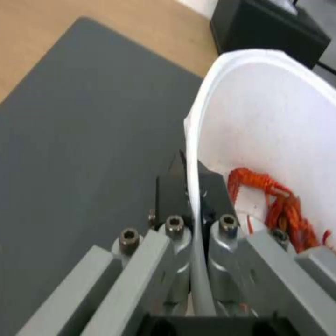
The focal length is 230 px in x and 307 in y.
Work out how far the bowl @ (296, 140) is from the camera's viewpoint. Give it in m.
It's roughly 0.222m from the lens.
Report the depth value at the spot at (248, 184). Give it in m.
Its depth is about 0.229m.
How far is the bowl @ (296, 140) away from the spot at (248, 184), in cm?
Roughly 5.6cm in a straight line.
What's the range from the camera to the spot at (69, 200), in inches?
Roughly 7.6in.
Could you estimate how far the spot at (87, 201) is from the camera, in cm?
Estimated at 19.9cm.
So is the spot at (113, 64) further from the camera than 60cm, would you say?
no
